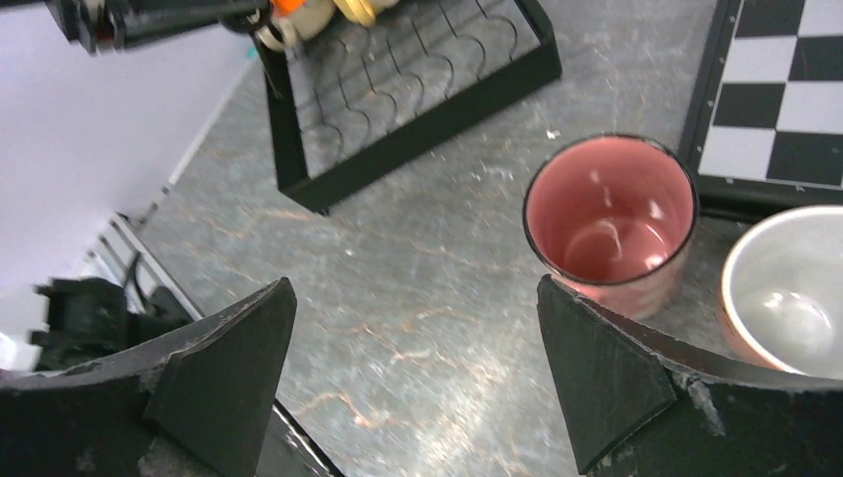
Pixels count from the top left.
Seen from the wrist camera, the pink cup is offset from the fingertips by 13.4 cm to the right.
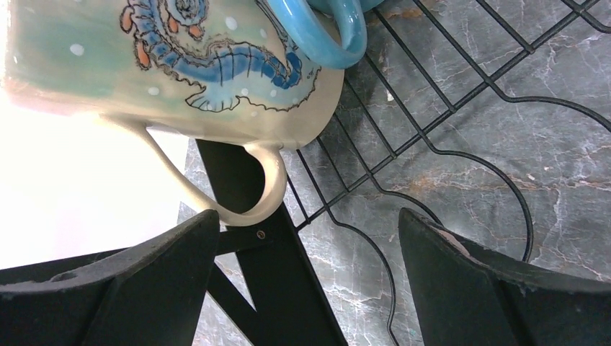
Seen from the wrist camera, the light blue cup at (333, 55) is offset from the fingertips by 1.2 cm to the right.
